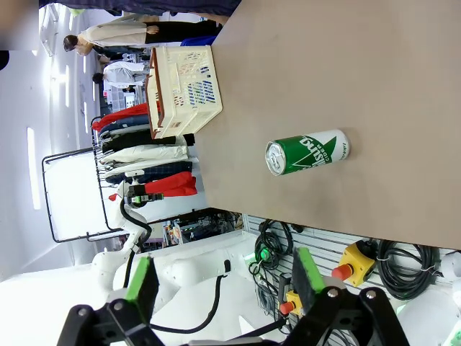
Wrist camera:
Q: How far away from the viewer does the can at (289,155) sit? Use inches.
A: 13.6 inches
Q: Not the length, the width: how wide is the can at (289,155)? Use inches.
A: 1.9 inches
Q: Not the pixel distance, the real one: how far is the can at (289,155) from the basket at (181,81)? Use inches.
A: 23.1 inches
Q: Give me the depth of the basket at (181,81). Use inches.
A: 31.5 inches
